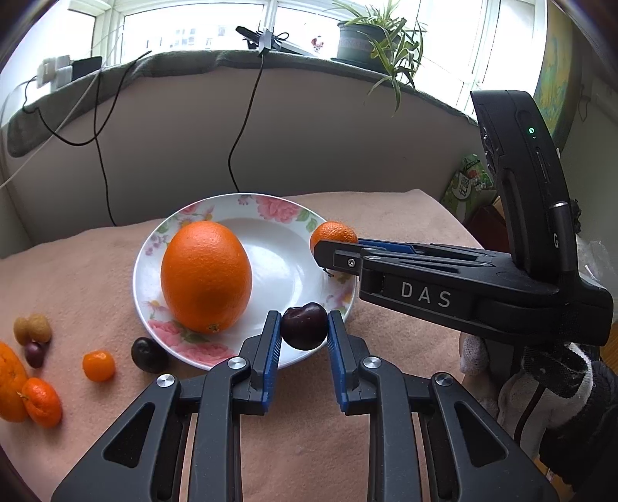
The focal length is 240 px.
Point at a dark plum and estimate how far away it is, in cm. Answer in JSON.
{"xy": [304, 326], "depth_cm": 10.8}
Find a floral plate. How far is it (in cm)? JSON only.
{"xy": [270, 204], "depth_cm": 23.6}
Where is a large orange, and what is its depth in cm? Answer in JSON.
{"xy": [205, 276], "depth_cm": 12.6}
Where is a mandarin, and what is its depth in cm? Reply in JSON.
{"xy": [332, 233], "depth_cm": 16.3}
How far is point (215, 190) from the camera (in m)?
0.388
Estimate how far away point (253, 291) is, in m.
0.191
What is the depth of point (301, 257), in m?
0.216
